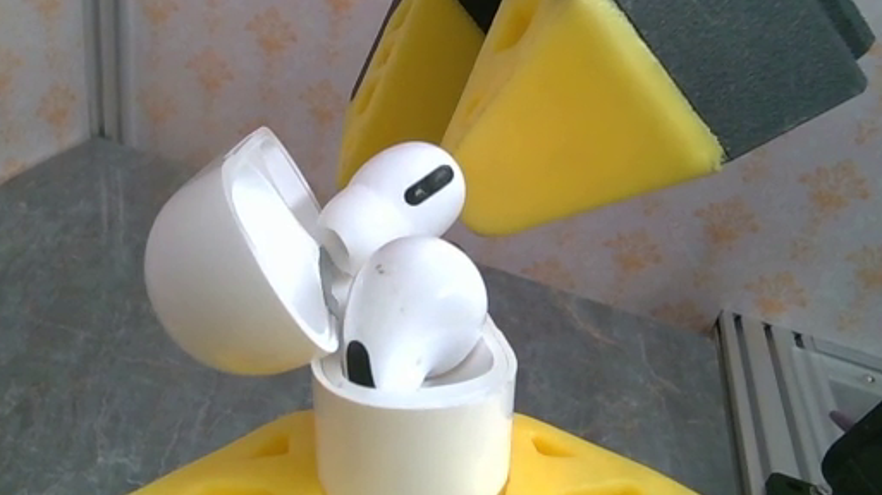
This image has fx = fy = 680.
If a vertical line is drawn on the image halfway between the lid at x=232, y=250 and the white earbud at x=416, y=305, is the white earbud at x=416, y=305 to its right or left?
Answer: right
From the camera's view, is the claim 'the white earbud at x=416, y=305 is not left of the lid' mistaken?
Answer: no
